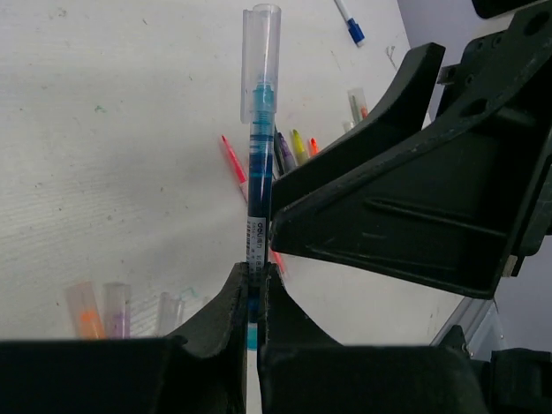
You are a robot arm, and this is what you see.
Could you estimate how far the spot at pixel (501, 51) is from the camera?
[1] 6.8 cm [2] 11.7 cm
[2] 11.7 cm
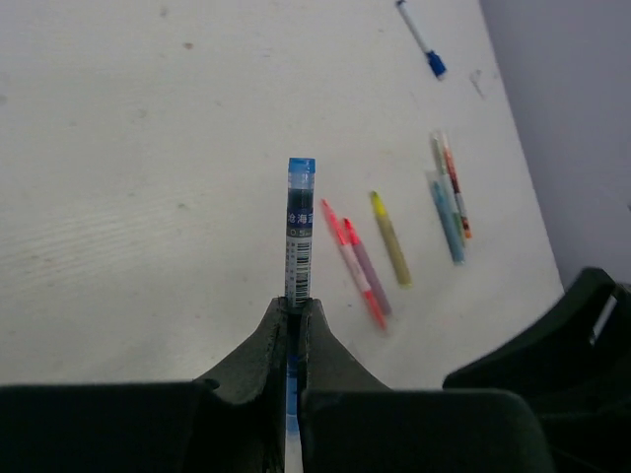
Could you estimate how far the spot at pixel (497, 383) is from the camera?
[1] 25.1 cm [2] 44.1 cm [3] 14.3 cm
[1] 25.1 cm
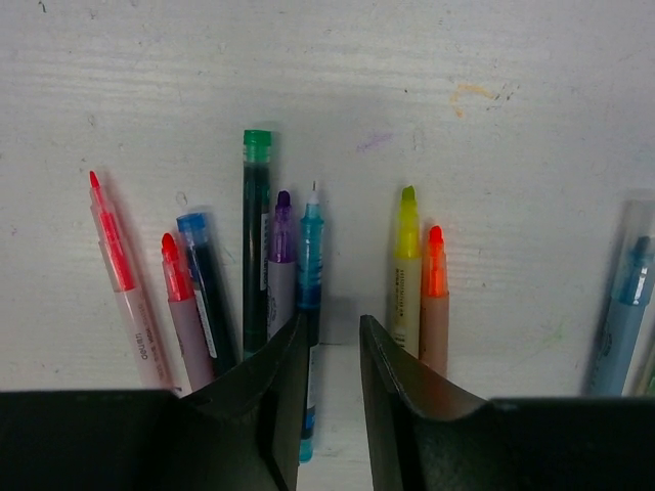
Could you estimate how far the spot at pixel (452, 56) is from the camera?
[1] 8.4 cm [2] 5.3 cm [3] 21.2 cm [4] 13.4 cm
[4] 13.4 cm
